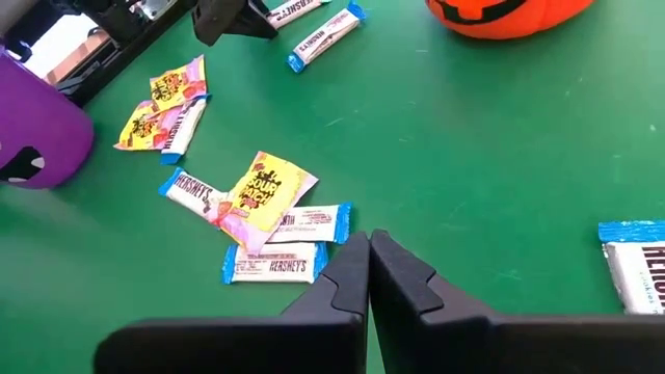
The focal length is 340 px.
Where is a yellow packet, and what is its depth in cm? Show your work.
Location: (179, 84)
Endpoints: (152, 98), (204, 74)
Size in the image = √((204 - 152)² + (98 - 74)²) = 57 px
Actual size ≈ 7.3 cm
Distance from the camera = focal length · actual size / size in the image = 340 · 7.3 / 57 = 43.5 cm
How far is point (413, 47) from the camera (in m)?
0.316
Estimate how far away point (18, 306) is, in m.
0.362
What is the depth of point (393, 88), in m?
0.304
